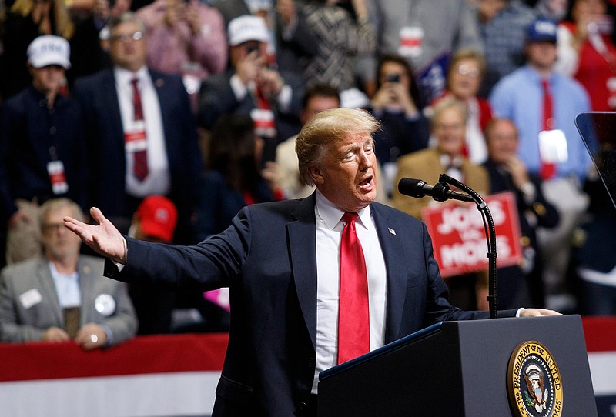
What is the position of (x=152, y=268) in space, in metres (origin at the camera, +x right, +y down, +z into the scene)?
(-0.46, 0.18, 5.81)

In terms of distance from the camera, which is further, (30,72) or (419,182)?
(30,72)

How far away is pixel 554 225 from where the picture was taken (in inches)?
552

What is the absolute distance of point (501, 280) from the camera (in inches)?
516

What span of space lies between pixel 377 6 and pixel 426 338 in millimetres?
12609

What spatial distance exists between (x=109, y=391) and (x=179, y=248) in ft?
14.4

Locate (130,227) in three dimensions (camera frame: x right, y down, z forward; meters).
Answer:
(-1.15, 0.12, 12.66)

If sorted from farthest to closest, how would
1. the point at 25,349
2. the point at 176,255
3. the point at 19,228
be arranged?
1. the point at 19,228
2. the point at 25,349
3. the point at 176,255

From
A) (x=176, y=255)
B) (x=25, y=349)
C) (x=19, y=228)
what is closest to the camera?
(x=176, y=255)

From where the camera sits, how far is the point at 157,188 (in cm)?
1366

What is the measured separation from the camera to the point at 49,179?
13.2m

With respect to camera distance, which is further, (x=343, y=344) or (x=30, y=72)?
(x=30, y=72)

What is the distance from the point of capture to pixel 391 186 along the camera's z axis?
14516 millimetres

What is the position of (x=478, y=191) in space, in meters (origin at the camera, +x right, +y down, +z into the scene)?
(1.15, -0.11, 13.17)

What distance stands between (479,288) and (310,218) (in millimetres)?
6114

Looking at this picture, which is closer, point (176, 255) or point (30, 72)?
point (176, 255)

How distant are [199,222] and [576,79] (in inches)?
268

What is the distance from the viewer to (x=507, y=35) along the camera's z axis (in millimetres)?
18594

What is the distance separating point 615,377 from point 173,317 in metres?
2.94

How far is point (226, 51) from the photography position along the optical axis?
15.7 m

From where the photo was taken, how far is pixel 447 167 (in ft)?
43.8

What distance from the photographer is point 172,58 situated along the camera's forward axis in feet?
50.0

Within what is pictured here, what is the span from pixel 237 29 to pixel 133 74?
1.42 metres
